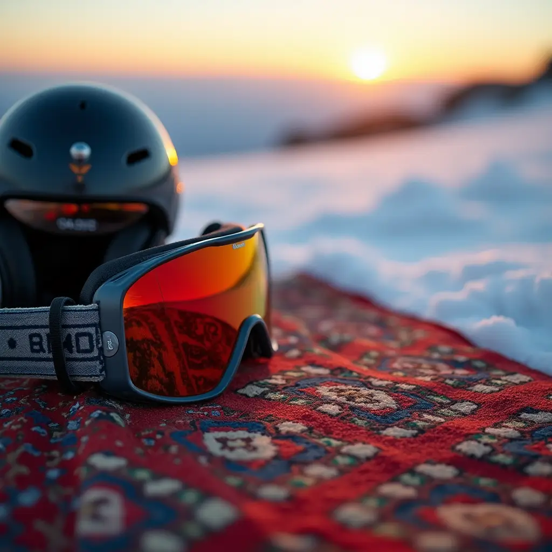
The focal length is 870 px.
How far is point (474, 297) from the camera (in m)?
1.241
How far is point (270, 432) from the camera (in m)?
0.825
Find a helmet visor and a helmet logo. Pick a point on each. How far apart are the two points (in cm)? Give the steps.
Helmet visor: at (75, 215), depth ≈ 101.4 cm
Helmet logo: at (80, 159), depth ≈ 100.1 cm
Gap in the image plane ≈ 6.4 cm
Depth gap = 101.4 - 100.1 = 1.3 cm
Total distance = √(gap in the image plane² + depth gap²) = √(6.4² + 1.3²) = 6.5 cm
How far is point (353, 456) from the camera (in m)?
0.783
